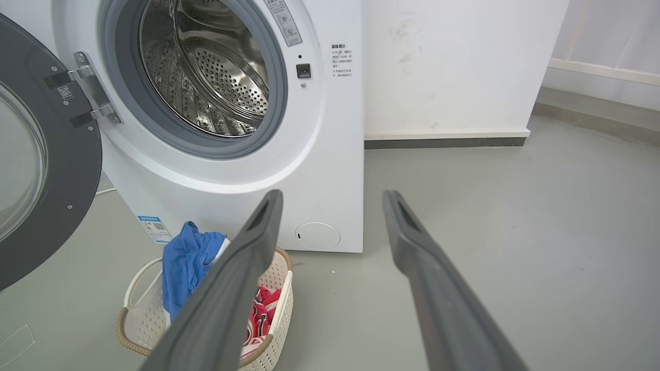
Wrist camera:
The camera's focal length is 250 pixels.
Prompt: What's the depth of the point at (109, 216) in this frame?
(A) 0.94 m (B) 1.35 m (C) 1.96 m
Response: (A)

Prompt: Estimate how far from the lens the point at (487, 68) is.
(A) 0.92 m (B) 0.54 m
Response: (A)

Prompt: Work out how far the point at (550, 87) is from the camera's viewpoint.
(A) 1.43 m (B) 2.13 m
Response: (A)

